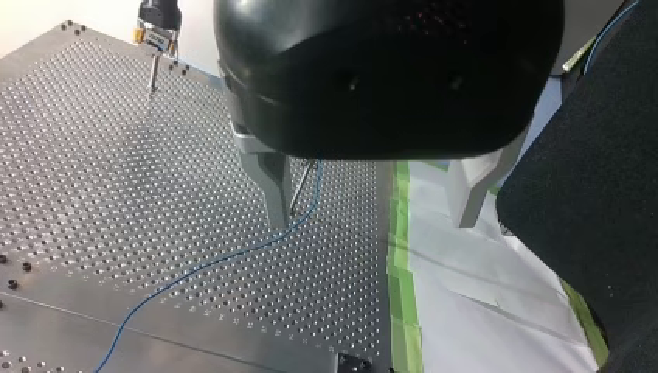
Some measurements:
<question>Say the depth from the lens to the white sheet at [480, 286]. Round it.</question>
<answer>That's 92 centimeters.</answer>
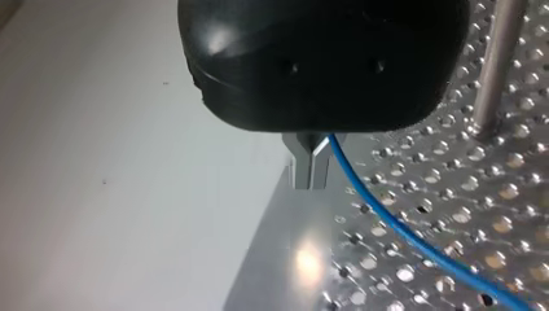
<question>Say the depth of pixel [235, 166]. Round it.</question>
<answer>That's 29 centimeters.</answer>
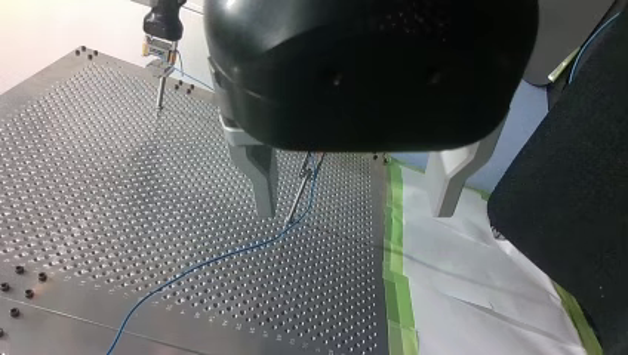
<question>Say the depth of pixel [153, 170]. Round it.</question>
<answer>That's 84 centimeters.</answer>
